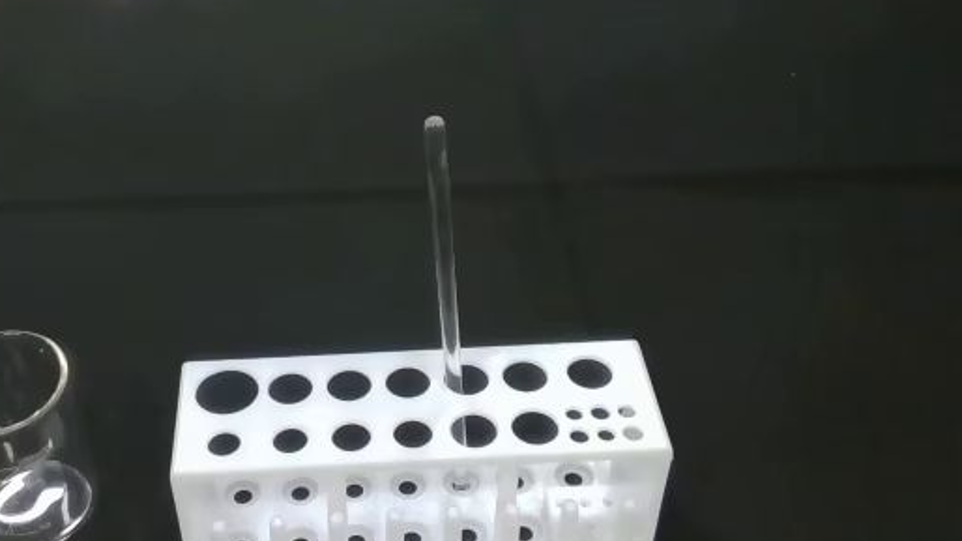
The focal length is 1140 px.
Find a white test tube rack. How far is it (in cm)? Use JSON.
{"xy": [416, 500], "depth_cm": 55.0}
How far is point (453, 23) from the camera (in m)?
0.986
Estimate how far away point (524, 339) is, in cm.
69.7
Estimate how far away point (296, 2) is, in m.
1.015
